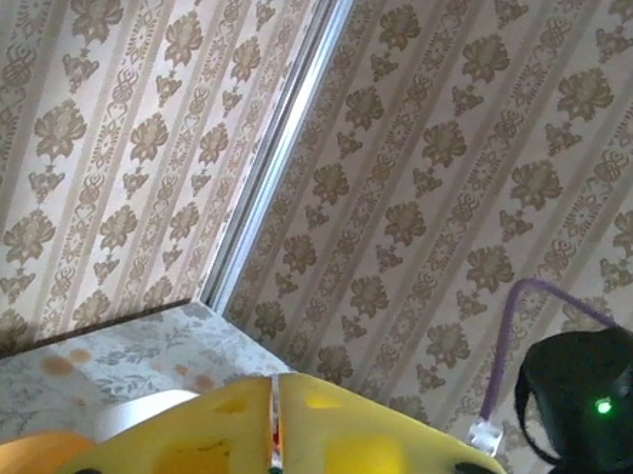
[request] Determine the distance from pixel <436, 133> to pixel <612, 406>. [inches] Round it. Format: JSON
[reply] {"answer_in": 23}
[request] Order pixel <482, 464> and pixel <10, 140> by distance to the camera: which is closest? Format: JSON
[reply] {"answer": "pixel <482, 464>"}
[request] What depth would a depth sensor at the camera report for pixel <216, 344>, in inches? Round it. Format: JSON
[reply] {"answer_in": 35}
[request] what depth is pixel <436, 133> at
[inches] Round it. Format: JSON
[reply] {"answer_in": 33}
